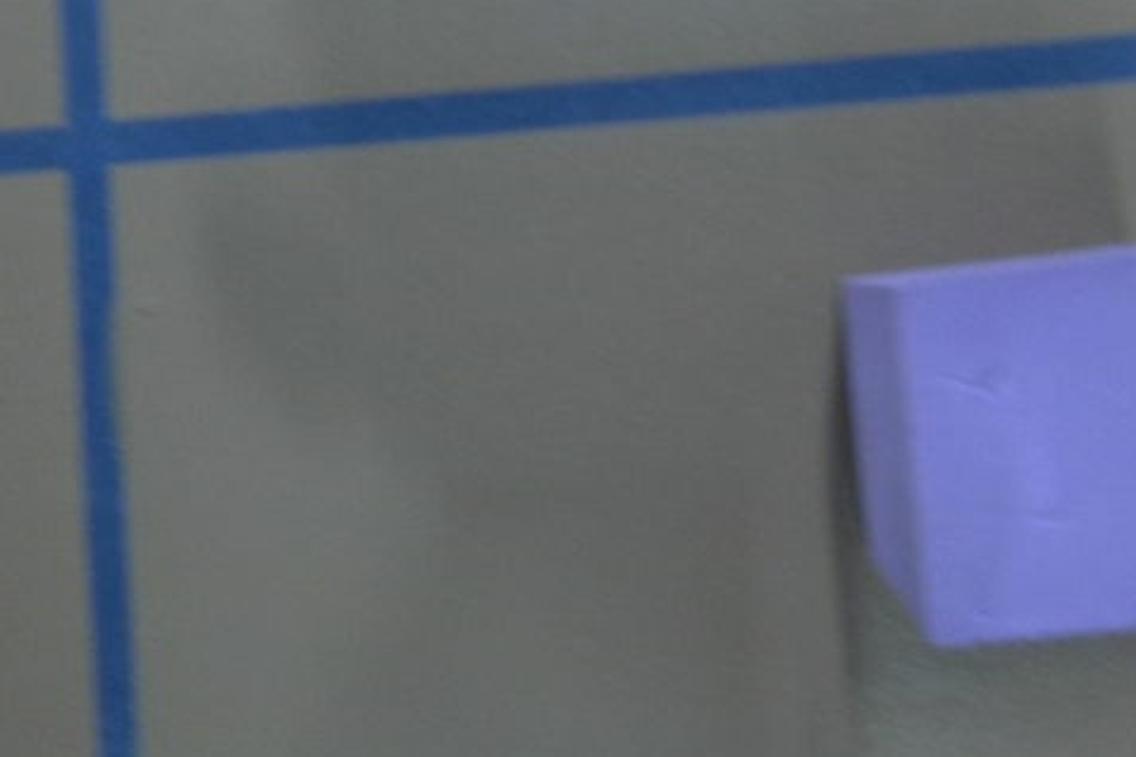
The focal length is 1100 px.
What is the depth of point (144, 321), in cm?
24.7
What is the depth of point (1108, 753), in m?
0.235
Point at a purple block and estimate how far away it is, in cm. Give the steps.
Location: (1082, 428)
Opposite edges: (1064, 254), (1100, 632)
Size in pixels = √((1100 - 1064)² + (632 - 254)²) = 380 px
Physical size ≈ 6.0 cm
Distance from the camera = focal length × physical size / size in pixels = 1100 × 6.0 / 380 = 17.4 cm
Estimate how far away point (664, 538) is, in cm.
24.0
